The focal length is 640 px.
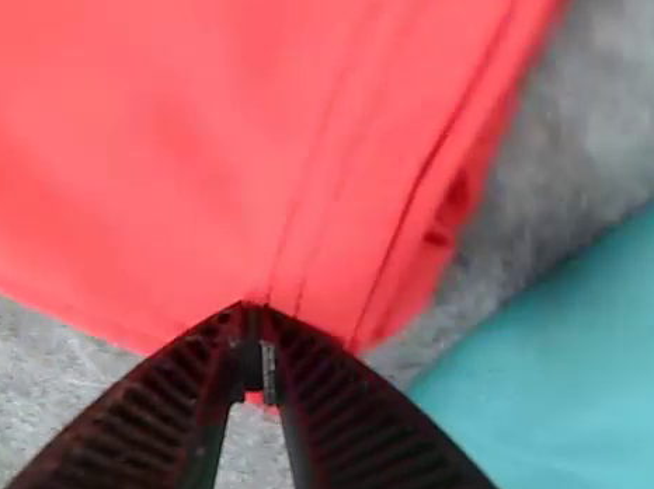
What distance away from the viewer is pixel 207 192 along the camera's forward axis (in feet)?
0.448

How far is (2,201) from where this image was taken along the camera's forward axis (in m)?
0.146

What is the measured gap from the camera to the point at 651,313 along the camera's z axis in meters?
0.131

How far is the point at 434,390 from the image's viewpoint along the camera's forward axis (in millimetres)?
157

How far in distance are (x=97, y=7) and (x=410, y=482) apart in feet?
0.332

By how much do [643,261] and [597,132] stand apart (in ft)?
0.088

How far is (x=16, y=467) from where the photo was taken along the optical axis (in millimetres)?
220

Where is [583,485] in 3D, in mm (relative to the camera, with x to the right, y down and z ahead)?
(62, 59, 159)

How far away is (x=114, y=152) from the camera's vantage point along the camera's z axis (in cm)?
13.6

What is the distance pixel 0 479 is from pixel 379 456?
0.626 feet

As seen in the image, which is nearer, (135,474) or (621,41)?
(135,474)

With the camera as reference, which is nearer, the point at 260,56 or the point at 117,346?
the point at 260,56

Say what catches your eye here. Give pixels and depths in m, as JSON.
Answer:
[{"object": "teal shirt", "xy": [618, 388], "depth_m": 0.142}, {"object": "red shirt", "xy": [142, 94], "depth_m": 0.128}]

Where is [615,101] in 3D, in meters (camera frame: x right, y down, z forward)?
(0.055, -0.028, 0.125)

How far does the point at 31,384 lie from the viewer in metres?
0.193

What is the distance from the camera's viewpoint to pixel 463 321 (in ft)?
0.522

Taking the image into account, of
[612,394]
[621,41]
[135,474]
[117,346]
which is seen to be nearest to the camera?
[135,474]

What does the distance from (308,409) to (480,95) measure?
62 mm
